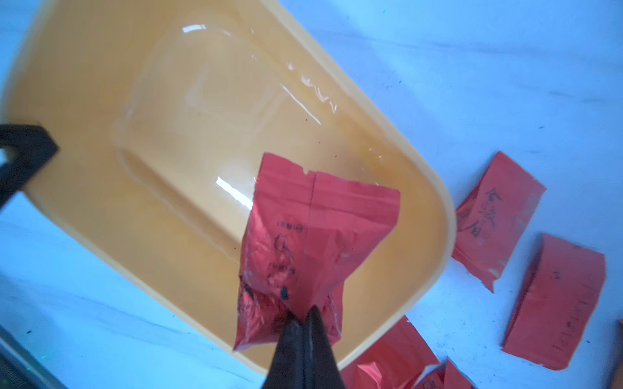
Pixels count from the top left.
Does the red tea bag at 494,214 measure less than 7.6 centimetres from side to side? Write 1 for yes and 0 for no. 1
